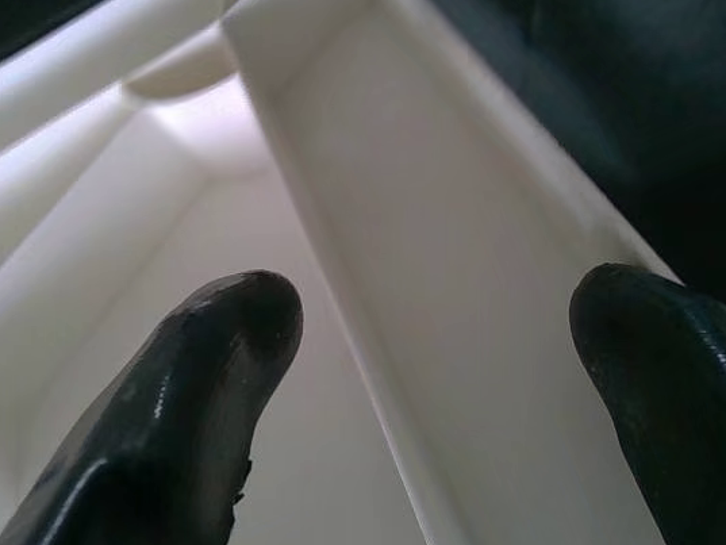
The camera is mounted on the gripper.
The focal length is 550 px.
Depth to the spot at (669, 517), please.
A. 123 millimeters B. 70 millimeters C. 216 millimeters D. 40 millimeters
B.
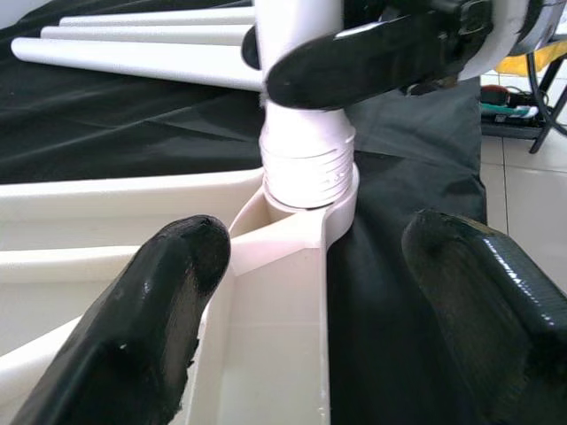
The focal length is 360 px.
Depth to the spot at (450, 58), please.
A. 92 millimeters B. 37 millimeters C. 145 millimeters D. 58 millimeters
C.
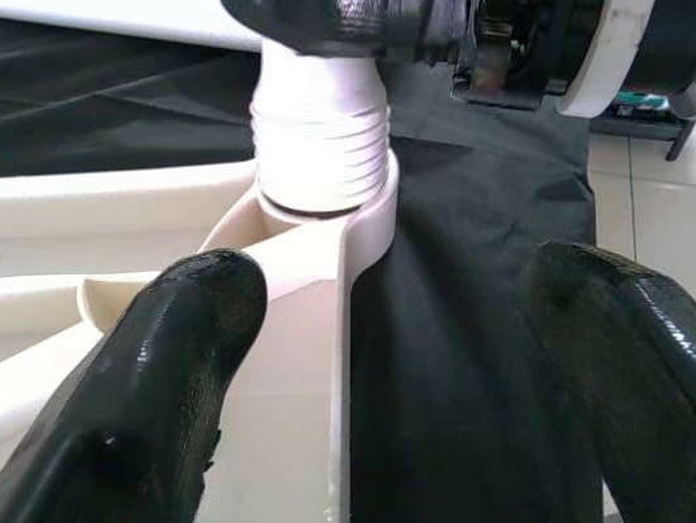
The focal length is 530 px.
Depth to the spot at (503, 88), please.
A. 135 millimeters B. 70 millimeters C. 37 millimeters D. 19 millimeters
A.
